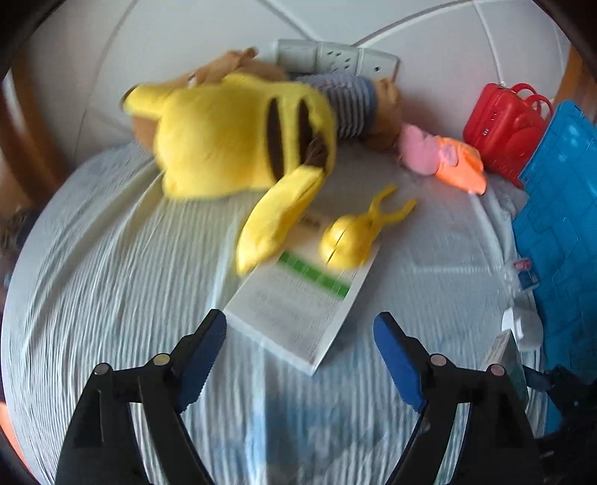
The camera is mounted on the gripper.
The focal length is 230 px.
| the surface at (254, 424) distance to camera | 16.5 cm |
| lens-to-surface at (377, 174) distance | 34.6 cm |
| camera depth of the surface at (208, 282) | 23.6 cm |
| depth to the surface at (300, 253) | 24.4 cm |
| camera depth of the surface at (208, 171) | 21.8 cm |
